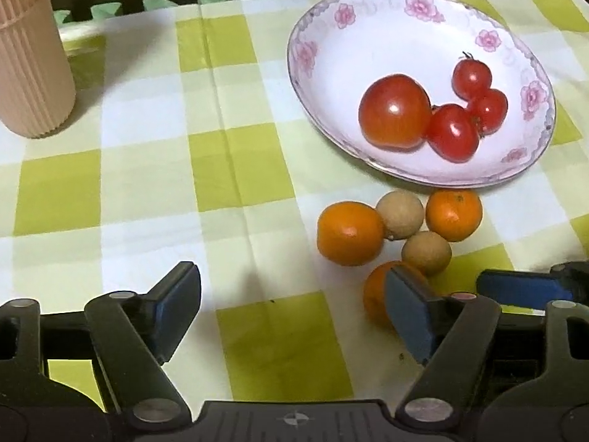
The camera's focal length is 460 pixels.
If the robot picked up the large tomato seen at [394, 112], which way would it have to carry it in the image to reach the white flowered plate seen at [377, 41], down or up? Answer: up
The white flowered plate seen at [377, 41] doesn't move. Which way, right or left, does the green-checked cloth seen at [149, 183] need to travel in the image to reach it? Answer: right
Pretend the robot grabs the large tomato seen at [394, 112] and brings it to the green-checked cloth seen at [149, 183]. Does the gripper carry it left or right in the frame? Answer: left
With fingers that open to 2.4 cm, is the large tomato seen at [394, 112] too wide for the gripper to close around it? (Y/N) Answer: Y
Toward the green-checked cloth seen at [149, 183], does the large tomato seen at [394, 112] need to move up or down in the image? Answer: down
